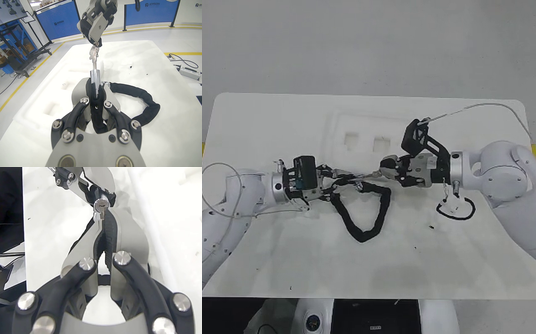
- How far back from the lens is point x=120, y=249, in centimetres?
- 9.5 centimeters.
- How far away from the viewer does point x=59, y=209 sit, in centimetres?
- 40.4 centimeters.
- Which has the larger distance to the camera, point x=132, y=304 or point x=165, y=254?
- Point x=165, y=254.
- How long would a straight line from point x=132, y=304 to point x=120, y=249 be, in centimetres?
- 3.0 centimeters.
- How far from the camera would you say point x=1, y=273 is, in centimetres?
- 85.4 centimeters.
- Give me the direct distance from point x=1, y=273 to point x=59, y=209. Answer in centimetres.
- 64.3 centimeters.
